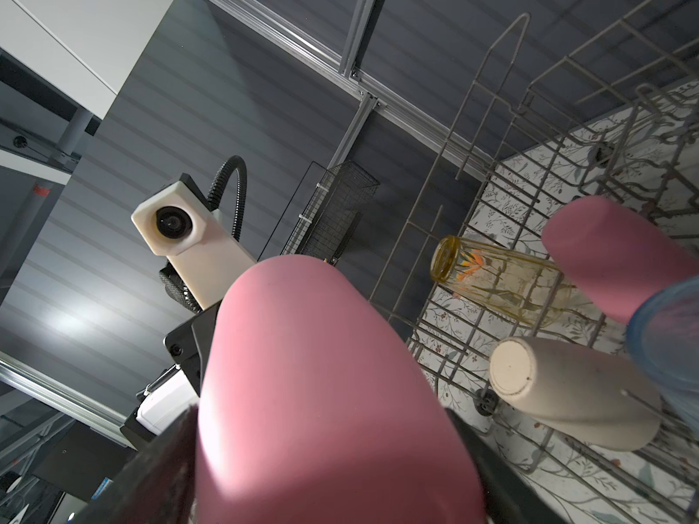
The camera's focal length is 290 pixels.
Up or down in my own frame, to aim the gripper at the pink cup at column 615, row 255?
Go down.
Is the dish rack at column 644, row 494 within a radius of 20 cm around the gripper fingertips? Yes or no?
No
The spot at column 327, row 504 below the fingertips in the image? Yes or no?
Yes.
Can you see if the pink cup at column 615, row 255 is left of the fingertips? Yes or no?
No
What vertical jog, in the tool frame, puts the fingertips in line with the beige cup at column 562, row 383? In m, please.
Go 0.101 m down.
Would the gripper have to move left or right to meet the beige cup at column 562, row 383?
right
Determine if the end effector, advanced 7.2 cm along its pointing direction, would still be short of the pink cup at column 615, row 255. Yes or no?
Yes
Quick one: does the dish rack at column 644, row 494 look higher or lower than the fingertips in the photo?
In the photo, the dish rack at column 644, row 494 appears lower than the fingertips.
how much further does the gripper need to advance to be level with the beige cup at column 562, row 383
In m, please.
Around 0.100 m to go.
